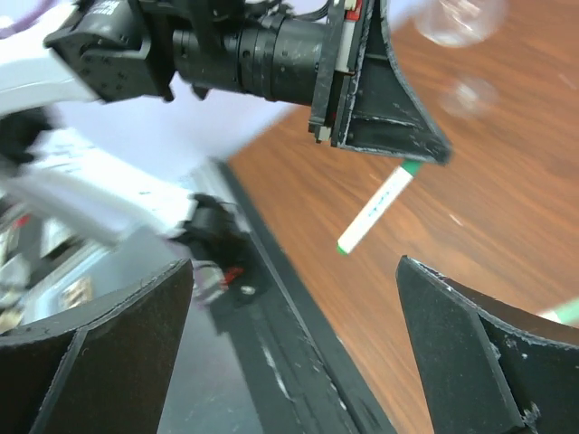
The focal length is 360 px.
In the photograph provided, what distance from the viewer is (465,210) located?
489 mm

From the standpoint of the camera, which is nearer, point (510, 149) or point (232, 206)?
point (510, 149)

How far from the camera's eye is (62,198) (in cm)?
72.3

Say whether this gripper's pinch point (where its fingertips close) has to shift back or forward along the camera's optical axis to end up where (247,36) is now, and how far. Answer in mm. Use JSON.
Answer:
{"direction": "forward", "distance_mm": 83}

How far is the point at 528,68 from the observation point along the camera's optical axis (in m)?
0.557

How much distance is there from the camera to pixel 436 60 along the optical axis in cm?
65.9

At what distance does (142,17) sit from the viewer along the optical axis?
22.5 centimetres

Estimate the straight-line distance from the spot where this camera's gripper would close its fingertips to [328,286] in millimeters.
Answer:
390

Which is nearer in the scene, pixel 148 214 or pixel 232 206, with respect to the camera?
pixel 148 214

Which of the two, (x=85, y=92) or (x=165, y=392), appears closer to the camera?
(x=165, y=392)

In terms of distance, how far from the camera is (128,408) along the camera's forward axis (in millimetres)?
94

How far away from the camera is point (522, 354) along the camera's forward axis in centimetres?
6.6

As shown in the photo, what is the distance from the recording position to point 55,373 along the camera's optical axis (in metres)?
0.065

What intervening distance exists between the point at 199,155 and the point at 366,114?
645mm

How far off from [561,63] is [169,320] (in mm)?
669

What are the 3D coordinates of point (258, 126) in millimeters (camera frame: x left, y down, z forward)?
(88, -220, 811)

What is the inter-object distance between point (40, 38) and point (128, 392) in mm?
274

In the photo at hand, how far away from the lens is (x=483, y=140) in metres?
0.530

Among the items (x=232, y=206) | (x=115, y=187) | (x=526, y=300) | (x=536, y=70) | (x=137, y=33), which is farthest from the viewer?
(x=232, y=206)

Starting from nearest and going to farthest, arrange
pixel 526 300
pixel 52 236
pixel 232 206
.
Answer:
pixel 526 300 → pixel 232 206 → pixel 52 236

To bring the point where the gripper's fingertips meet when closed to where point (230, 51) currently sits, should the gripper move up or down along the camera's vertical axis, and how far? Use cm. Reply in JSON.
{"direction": "up", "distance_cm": 13.2}

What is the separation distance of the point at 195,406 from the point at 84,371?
51.9cm

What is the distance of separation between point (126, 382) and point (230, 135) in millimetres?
778

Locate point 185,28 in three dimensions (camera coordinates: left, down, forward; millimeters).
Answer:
(75, -131, 237)

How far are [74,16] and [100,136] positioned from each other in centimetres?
50.4

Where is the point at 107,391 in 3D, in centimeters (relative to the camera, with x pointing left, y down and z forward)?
(4.5, 4.0, 8.3)

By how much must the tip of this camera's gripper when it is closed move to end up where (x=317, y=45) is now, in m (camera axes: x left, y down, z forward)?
(-0.014, -0.131, 0.077)
